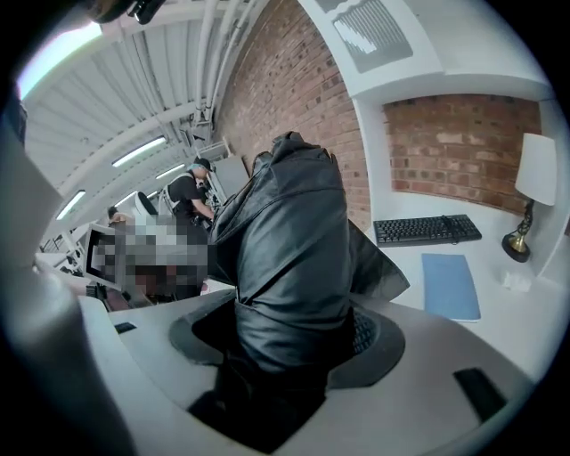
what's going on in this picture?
a fisheye view of a room shows a shiny black bag-like bundle in the middle, a white desk with a keyboard and lamp on the right, and people in the background on the left.
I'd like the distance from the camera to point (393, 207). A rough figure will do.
575 mm
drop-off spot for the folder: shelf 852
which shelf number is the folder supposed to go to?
shelf 852
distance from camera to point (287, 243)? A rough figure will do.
78 mm
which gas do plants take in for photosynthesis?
carbon dioxide
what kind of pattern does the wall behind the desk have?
it has a brick pattern in reddish-brown tones.
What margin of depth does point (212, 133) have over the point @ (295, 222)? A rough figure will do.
2679 mm
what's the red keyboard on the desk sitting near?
the keyboard is actually black, and it's near a blue folder-like item and a lamp.
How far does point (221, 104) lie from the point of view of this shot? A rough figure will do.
1774 mm
